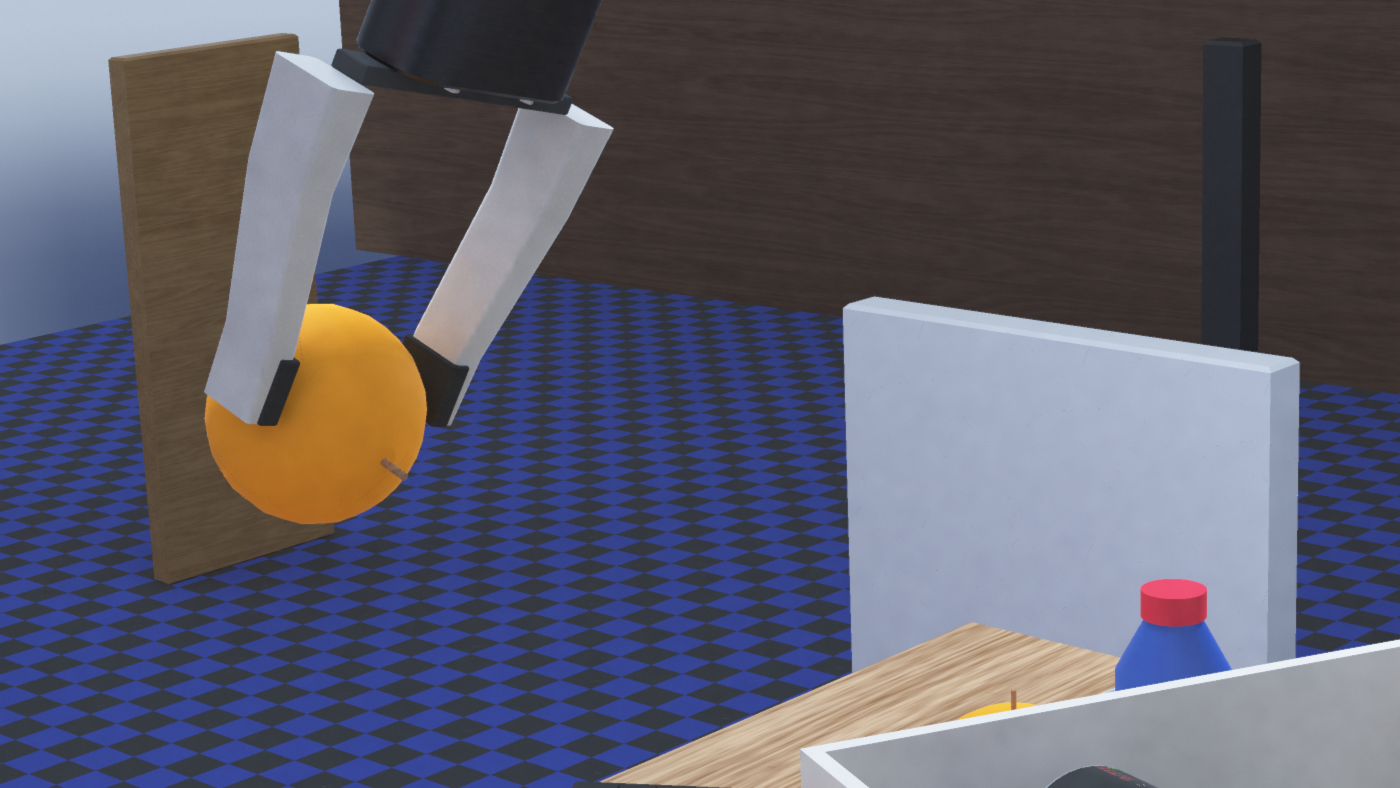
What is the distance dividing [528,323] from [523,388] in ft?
1.85

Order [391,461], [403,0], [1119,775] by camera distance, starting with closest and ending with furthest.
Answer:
[403,0] < [391,461] < [1119,775]

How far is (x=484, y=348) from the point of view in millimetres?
893

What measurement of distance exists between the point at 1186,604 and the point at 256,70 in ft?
9.93

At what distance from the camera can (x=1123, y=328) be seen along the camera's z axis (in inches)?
207.86

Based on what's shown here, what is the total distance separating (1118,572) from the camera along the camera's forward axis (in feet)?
7.75

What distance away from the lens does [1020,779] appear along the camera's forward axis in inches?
45.51

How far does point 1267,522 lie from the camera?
2.25 meters

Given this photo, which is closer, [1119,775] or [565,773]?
[1119,775]

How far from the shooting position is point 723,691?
141.44 inches

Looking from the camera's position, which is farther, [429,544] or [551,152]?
[429,544]

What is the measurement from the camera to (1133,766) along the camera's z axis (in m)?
1.18

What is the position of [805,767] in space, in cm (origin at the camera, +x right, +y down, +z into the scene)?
(4.2, 15.0, 112.0)

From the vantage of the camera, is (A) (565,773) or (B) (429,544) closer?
(A) (565,773)

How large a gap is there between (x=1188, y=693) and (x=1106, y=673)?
367mm

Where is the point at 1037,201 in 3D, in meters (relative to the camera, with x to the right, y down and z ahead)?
(0.647, -0.369, 5.346)

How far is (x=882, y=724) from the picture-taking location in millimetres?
1480

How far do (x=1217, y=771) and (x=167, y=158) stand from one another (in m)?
3.02

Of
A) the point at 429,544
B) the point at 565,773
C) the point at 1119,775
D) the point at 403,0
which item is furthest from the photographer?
the point at 429,544

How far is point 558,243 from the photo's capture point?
20.325 feet

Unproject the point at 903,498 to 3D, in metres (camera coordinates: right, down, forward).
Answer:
(0.183, 0.094, 2.511)

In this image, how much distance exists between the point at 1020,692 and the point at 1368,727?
1.064ft

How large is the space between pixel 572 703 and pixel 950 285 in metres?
2.15
